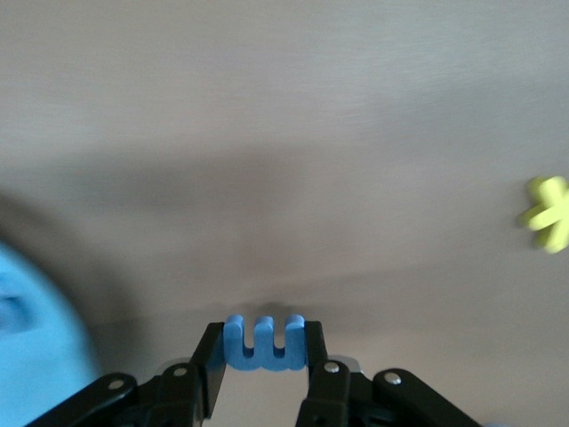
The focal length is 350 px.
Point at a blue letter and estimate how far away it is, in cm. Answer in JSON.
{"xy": [264, 342], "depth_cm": 14.9}
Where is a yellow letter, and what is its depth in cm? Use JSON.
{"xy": [548, 213], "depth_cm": 16.3}
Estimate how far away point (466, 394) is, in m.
0.196
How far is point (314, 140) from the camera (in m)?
0.158
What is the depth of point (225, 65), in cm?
15.0
